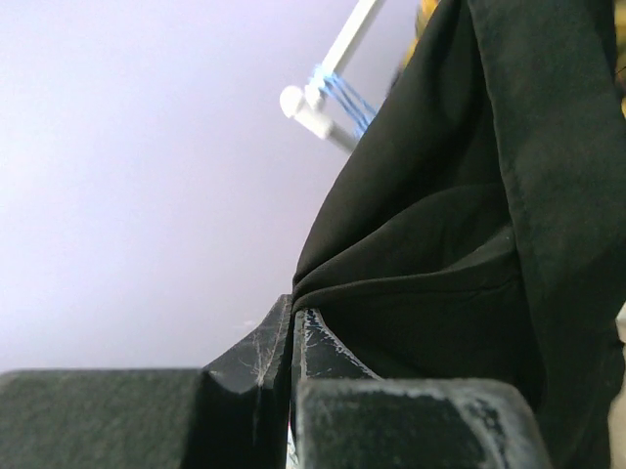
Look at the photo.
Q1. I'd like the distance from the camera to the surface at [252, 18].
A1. Looking through the camera, the surface at [252, 18] is about 63.7 centimetres away.

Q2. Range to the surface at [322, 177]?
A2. The distance from the camera to the surface at [322, 177] is 75.6 centimetres.

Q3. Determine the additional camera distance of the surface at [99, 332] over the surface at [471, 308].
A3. The additional distance from the camera to the surface at [99, 332], beyond the surface at [471, 308], is 47.8 centimetres.

